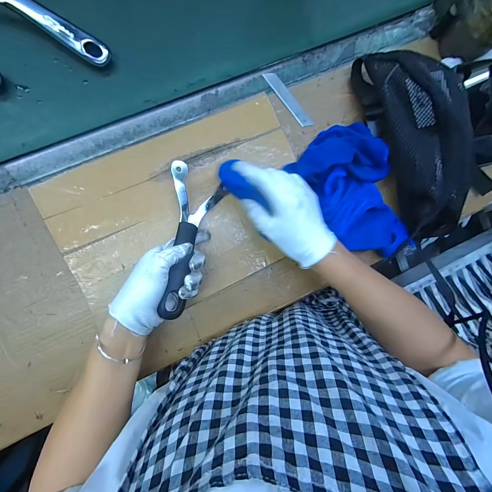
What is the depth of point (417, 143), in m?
0.333
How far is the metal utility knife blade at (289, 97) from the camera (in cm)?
38.3
